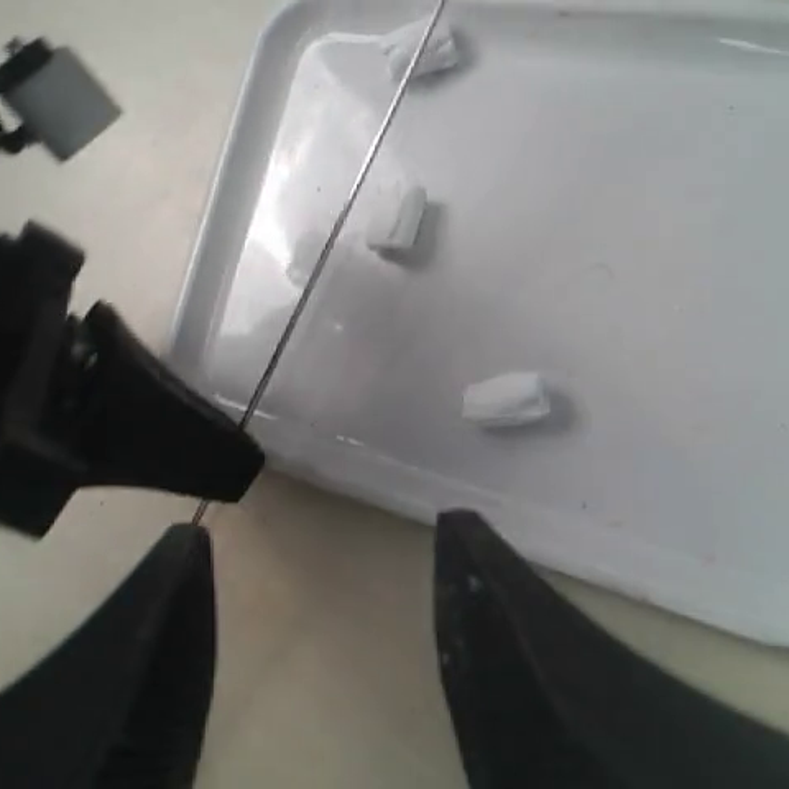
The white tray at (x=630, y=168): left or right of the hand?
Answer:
Hmm, right.
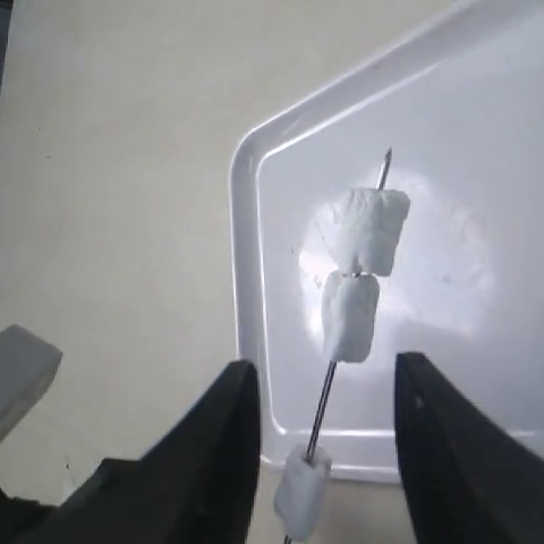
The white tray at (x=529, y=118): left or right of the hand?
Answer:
Hmm, right.
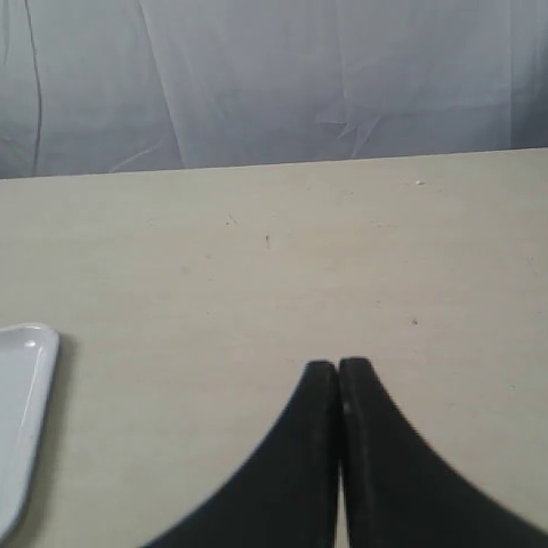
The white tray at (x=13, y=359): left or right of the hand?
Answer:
Hmm, left.
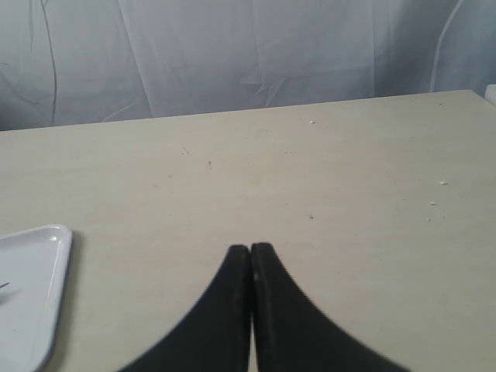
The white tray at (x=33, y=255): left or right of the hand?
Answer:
Hmm, left.
